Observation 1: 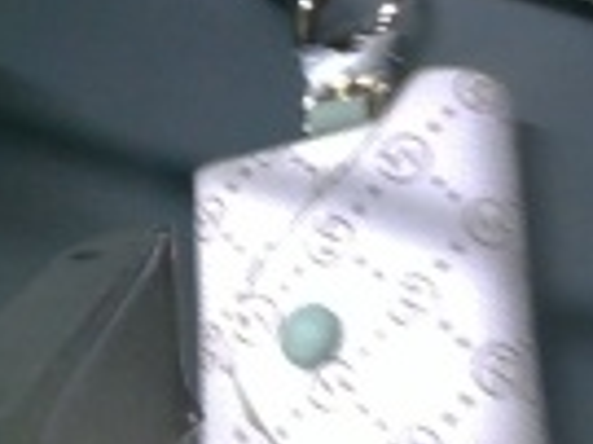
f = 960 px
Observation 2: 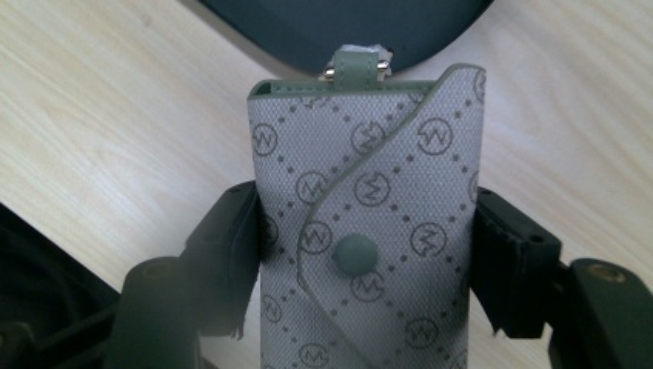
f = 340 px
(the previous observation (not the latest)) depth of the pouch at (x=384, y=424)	0.148 m.
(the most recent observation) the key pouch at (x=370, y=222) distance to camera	0.073 m.
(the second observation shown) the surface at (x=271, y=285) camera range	0.083 m.
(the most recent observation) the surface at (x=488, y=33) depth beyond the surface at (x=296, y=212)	0.091 m.
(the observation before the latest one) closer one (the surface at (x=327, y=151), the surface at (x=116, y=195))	The surface at (x=327, y=151).
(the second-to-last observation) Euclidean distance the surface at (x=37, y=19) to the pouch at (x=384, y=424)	0.152 m.
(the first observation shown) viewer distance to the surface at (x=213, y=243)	0.176 m.
